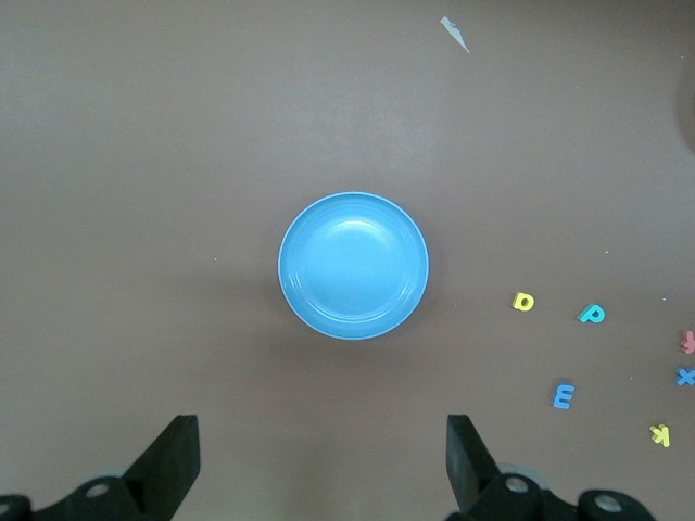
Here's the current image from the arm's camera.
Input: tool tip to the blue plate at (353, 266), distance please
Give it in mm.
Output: The gap is 411 mm.
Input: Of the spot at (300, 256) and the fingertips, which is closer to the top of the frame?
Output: The spot at (300, 256) is nearer the top of the frame than the fingertips.
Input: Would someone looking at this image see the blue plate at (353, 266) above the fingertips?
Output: Yes.
